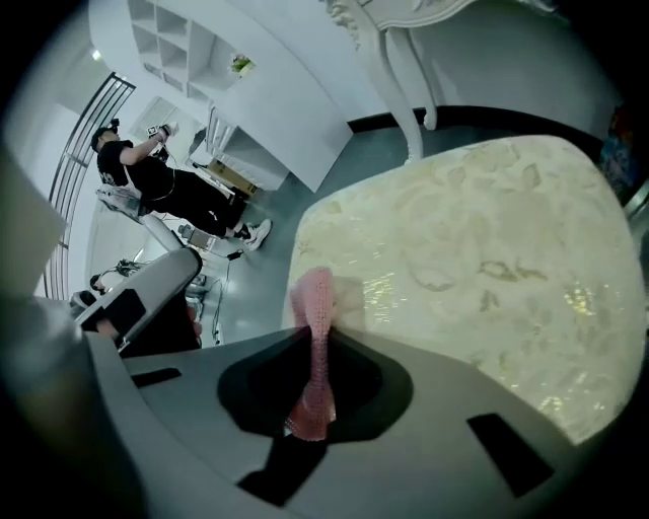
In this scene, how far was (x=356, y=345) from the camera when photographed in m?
0.08

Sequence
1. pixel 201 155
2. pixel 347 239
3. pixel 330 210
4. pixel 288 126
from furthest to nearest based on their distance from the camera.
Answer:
1. pixel 201 155
2. pixel 288 126
3. pixel 330 210
4. pixel 347 239

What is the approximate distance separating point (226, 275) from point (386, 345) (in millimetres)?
1819

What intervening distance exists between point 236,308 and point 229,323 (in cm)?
17.0

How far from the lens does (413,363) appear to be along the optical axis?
0.224 ft

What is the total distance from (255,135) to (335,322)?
893 mm

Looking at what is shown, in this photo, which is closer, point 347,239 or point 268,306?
point 347,239

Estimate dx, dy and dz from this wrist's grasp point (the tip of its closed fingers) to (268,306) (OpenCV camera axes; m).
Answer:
(-0.324, 0.276, 0.786)

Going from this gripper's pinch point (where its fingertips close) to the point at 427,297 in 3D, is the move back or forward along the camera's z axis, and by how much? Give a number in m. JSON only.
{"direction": "back", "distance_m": 0.029}

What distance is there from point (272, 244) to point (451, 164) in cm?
111.3

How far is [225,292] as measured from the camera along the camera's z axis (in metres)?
1.40

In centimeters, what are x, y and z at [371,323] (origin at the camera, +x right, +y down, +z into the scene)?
(3.3, 4.6, 9.2)

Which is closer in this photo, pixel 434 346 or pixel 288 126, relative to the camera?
pixel 434 346

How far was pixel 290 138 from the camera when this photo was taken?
2.419 ft

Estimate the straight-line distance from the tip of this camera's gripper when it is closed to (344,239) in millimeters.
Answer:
74

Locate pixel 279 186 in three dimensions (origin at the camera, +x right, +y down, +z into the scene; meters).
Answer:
(-0.412, -0.659, 1.398)

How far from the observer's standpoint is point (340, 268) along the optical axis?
0.12 meters

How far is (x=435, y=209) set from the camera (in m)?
0.09

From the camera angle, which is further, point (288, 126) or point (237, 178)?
point (237, 178)

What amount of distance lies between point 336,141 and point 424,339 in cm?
118.3

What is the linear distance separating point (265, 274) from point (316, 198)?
0.62m

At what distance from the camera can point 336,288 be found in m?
0.12

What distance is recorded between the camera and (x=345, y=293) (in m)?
0.11

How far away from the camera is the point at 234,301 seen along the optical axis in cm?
120.2

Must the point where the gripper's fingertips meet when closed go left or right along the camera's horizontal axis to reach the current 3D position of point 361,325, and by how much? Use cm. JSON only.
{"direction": "right", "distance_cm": 3.4}

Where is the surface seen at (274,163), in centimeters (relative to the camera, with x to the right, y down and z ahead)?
(-43.8, -83.3, 127.0)

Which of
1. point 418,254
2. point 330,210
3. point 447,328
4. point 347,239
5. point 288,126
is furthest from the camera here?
point 288,126
